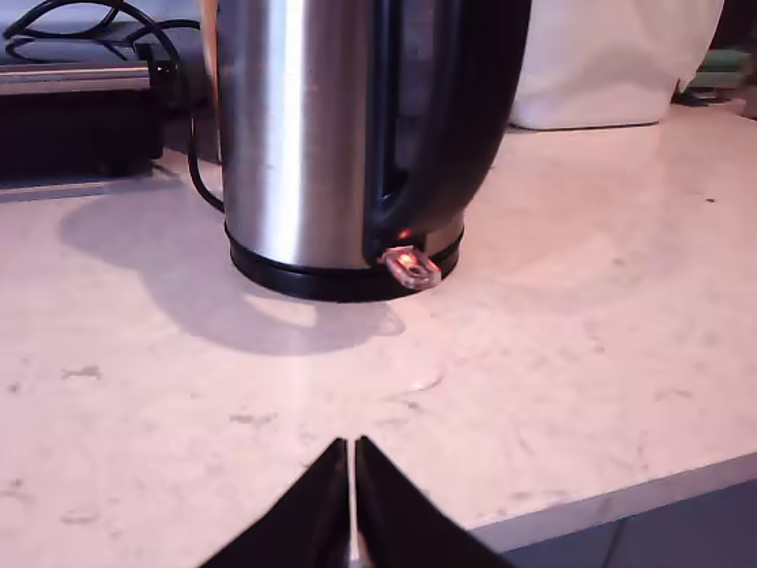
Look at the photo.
[request] How much jaw opening does the small switch require, in centimeters? Answer in JSON.
[reply] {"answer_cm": 2.0}
[request] how long is the small switch
Give it in centimeters. Answer in JSON.
[reply] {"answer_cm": 2.9}
[request] Depth of the small switch from the viewer, in centimeters? Answer in JSON.
[reply] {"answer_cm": 31.6}
[request] Which is farther out, the kettle or the curved black handle? Answer in JSON.
[reply] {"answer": "kettle"}
